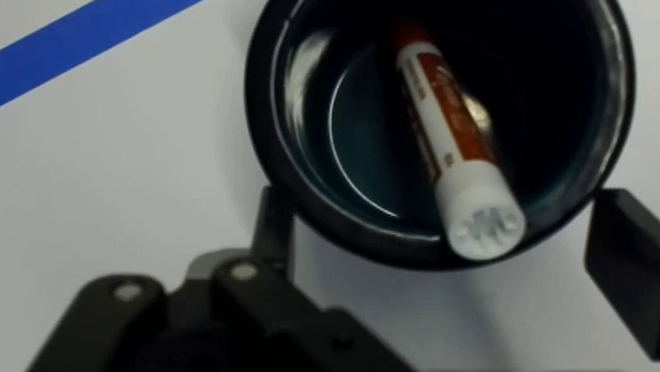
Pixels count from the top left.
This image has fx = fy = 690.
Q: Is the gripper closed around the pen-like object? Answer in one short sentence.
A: No, its fingers are spread apart and not gripping it.
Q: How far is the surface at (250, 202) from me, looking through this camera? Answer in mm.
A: 279
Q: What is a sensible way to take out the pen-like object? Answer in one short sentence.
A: Pinch it gently by its raised white end and lift it straight up.
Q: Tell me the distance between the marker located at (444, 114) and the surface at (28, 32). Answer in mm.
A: 198
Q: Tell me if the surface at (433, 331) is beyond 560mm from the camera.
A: No.
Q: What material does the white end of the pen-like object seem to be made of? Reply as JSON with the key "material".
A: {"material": "plastic"}
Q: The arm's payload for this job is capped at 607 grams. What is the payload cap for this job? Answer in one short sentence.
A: The payload cap is 607 grams.
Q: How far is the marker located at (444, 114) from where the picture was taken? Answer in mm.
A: 195
